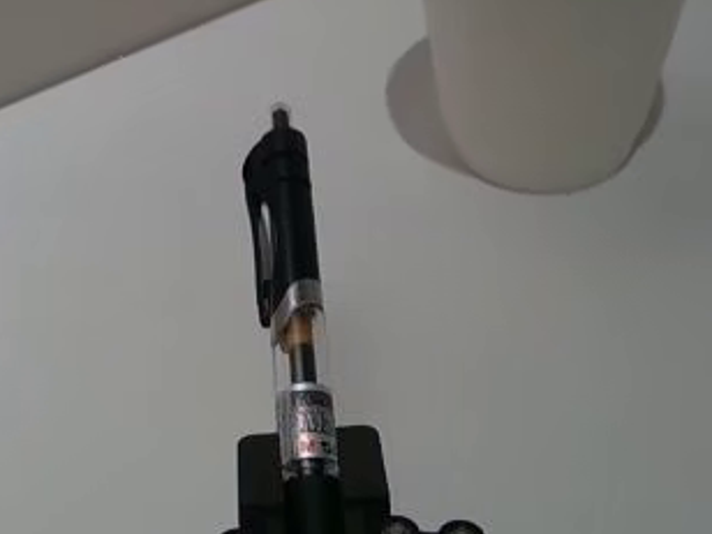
> How much is the distance from point (468, 324) to the pen at (283, 285) (centimetres)? Use a full sentence.
A straight line from point (468, 324) to the pen at (283, 285) would be 8.8 centimeters long.
> How far apart, point to point, are point (123, 183) and point (5, 149) (centimetres)? Use a full sentence.
Point (123, 183) and point (5, 149) are 5.5 centimeters apart.
> What is the distance between point (86, 368) and point (477, 502), measured point to point (centimetres)? Use a full sentence.
Measured in 3D, the distance from point (86, 368) to point (477, 502) is 11.2 centimeters.
> Estimate how far point (507, 396) lies from point (516, 149) in the physical scene. I need it in centimetres. Use a full sentence.
A straight line from point (516, 149) to point (507, 396) would be 7.6 centimeters long.
